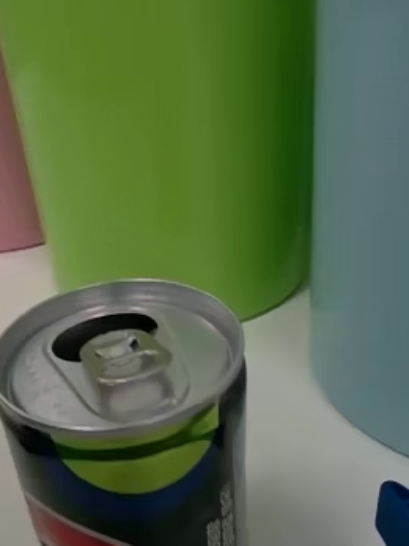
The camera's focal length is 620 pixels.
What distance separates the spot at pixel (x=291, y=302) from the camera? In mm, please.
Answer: That's 337 millimetres.
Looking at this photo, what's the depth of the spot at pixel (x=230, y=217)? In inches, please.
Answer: I'd say 12 inches.
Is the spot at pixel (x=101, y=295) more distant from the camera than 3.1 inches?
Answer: yes
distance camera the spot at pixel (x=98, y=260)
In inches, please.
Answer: 12 inches.
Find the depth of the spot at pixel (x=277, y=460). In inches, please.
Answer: It's about 9 inches away.
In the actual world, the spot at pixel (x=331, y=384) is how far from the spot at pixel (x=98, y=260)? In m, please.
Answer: Around 0.13 metres.
